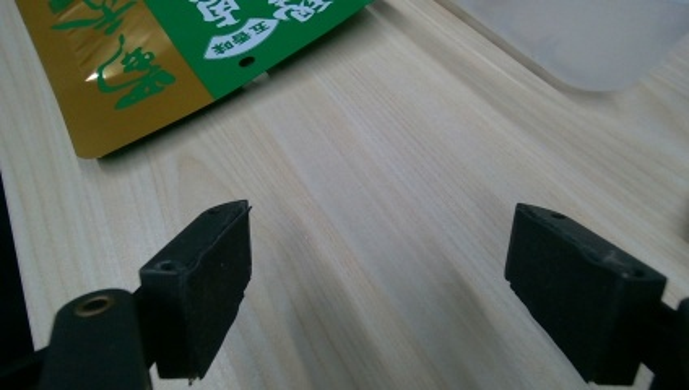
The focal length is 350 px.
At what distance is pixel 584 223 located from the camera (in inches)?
5.09

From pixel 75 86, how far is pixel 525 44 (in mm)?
212

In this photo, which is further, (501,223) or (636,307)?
(501,223)

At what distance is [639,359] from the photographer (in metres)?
0.065

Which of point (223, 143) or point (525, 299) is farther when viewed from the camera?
point (223, 143)

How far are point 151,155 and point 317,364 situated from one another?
0.113 meters

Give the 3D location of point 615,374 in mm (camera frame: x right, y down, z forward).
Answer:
(52, 34, 67)

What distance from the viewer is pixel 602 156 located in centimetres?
14.2

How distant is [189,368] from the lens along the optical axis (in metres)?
0.065

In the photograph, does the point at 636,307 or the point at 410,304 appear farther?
the point at 410,304

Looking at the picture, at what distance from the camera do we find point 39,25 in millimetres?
193

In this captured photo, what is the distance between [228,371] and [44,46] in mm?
194

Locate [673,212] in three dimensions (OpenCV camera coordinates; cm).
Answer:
(12.2, 0.6, 13.0)

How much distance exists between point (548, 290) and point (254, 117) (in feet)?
0.433

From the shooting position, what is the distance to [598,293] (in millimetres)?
66

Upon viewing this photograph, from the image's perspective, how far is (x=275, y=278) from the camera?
12.5 cm

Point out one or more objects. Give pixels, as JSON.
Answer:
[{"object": "clear plastic container", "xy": [593, 39]}]

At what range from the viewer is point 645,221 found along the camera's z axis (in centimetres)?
12.9
